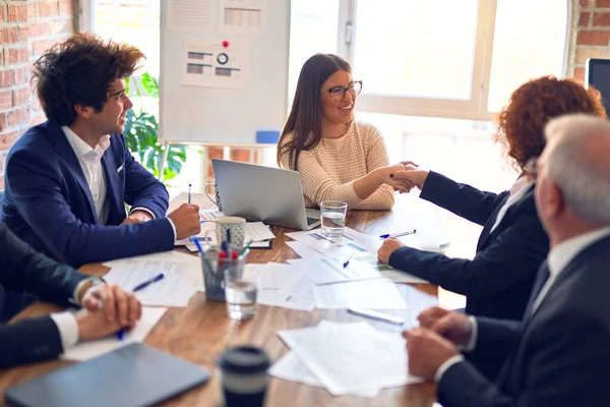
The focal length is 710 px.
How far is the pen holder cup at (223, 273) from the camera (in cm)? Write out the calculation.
Endpoints: (218, 247), (218, 301)
True span: about 11.7 cm
Span in the image = 301 - 247 = 54 px
Depth = focal length * true span / span in the image = 710 * 11.7 / 54 = 153.8 cm
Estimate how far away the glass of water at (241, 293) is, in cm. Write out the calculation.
Endpoints: (241, 273), (241, 319)
True span: about 9.6 cm
Span in the image = 319 - 273 = 46 px
Depth = focal length * true span / span in the image = 710 * 9.6 / 46 = 148.2 cm
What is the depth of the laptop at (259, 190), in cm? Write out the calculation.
Endpoints: (215, 195), (318, 213)
True span: about 31.7 cm
Span in the image = sqrt((318 - 215)^2 + (213 - 195)^2) = 105 px
Depth = focal length * true span / span in the image = 710 * 31.7 / 105 = 214.4 cm
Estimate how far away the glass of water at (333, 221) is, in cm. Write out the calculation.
Endpoints: (333, 200), (333, 238)
True span: about 11.2 cm
Span in the image = 238 - 200 = 38 px
Depth = focal length * true span / span in the image = 710 * 11.2 / 38 = 209.3 cm
